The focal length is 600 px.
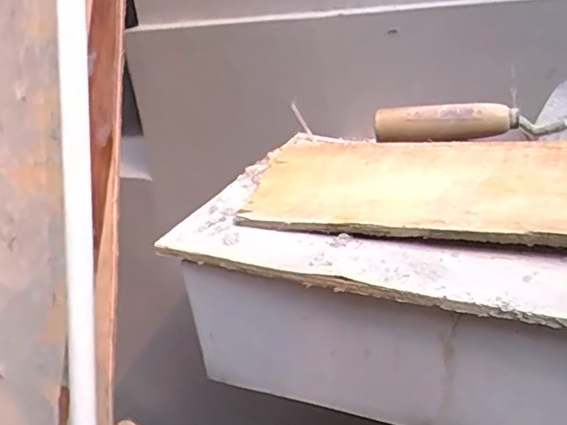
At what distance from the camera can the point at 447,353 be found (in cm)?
40.8

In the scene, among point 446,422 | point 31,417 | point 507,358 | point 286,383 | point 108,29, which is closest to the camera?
point 507,358

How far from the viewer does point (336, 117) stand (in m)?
0.738

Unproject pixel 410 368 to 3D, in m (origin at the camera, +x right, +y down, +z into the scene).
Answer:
(0.093, 0.114, 0.431)

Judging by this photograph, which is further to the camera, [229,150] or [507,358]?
[229,150]

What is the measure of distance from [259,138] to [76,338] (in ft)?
1.250

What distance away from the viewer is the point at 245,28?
0.776 metres

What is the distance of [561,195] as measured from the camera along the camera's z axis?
411 mm

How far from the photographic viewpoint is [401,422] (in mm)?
462

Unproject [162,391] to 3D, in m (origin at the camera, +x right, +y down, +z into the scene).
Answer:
(-0.208, 0.311, 1.058)

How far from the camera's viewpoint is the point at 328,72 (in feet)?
2.330

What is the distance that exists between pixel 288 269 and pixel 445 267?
4.66 inches

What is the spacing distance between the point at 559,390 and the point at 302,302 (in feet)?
0.621

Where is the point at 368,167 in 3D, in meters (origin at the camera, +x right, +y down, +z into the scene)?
(0.075, -0.039, 0.526)

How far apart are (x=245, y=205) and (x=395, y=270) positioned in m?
0.170

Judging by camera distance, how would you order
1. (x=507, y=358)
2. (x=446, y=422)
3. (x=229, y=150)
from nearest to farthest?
(x=507, y=358), (x=446, y=422), (x=229, y=150)

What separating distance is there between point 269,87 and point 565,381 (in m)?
0.534

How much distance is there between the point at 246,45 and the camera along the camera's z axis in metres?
0.780

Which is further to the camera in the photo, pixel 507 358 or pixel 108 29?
pixel 108 29

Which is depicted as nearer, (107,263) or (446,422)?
(446,422)

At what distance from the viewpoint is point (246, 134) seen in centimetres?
83.2

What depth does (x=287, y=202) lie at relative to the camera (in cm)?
52.5

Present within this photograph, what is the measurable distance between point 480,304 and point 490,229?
64mm
